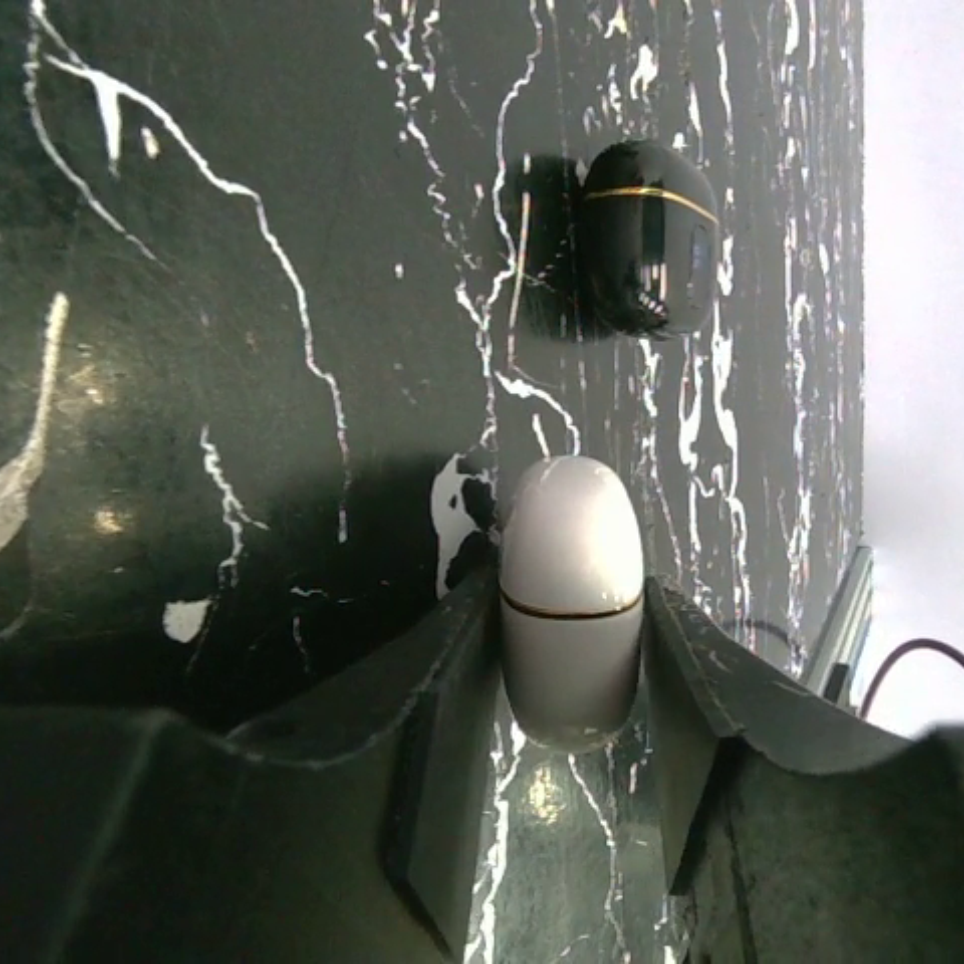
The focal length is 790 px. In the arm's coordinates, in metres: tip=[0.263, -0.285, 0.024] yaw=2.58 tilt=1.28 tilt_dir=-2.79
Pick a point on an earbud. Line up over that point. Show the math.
Earbud: pixel (571, 577)
Where the gripper would land: (492, 585)
Offset right in the picture: about -0.028 m, after correcting for the viewing angle (in raw pixels, the point is right of the landing spot)
Offset up in the picture: about 0.006 m
Picture right, in the arm's axes = (cos(yaw), sin(yaw)) = (cos(2.58), sin(2.58)) = (-0.846, 0.533)
Picture up, in the arm's axes = (-sin(yaw), cos(yaw)) = (-0.533, -0.846)
Move = offset right * picture right + offset up * picture up = -0.028 * (-0.846, 0.533) + 0.006 * (-0.533, -0.846) = (0.020, -0.020) m
New position = tip + move = (0.263, -0.285) + (0.020, -0.020) = (0.283, -0.305) m
Distance to move = sqrt(0.020^2 + (-0.020)^2) = 0.028 m
Already lined up (within 0.02 m)? 0.028 >= 0.02, so no
